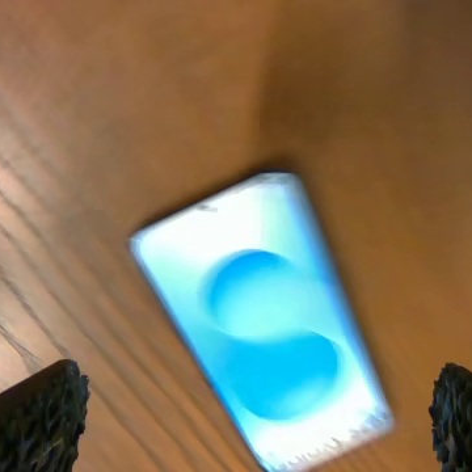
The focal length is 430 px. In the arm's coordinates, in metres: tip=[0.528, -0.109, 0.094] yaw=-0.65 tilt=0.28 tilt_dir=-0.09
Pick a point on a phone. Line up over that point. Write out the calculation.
Phone: at (235, 261)
Spot straight below the gripper: (210, 253)
Offset right in the picture: about 0.011 m
Offset up in the picture: about -0.004 m
Picture right, in the arm's axes = (cos(yaw), sin(yaw)) = (cos(-0.65), sin(-0.65)) = (0.796, -0.605)
Picture up, in the arm's axes = (-sin(yaw), cos(yaw)) = (0.605, 0.796)
Move = offset right * picture right + offset up * picture up = 0.011 * (0.796, -0.605) + (-0.004) * (0.605, 0.796) = (0.006, -0.010) m
Target = tip + move = (0.528, -0.109) + (0.006, -0.010) = (0.534, -0.119) m
Length of the move = sqrt(0.006^2 + (-0.010)^2) = 0.012 m
Already lined up (within 0.02 m)? 0.012 < 0.02, so yes
